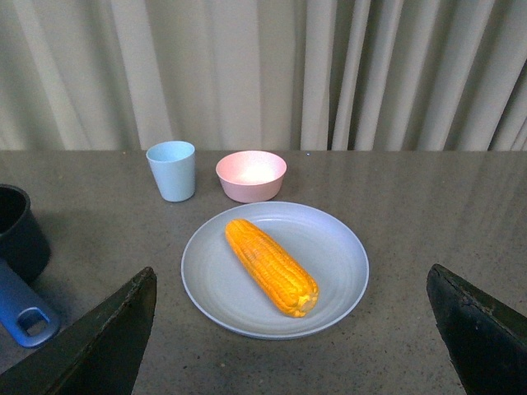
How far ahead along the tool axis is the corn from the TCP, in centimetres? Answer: 20.5
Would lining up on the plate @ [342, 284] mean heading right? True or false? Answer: true
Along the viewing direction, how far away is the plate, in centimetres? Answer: 39.5
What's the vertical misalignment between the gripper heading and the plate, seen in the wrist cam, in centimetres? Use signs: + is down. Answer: +21.5
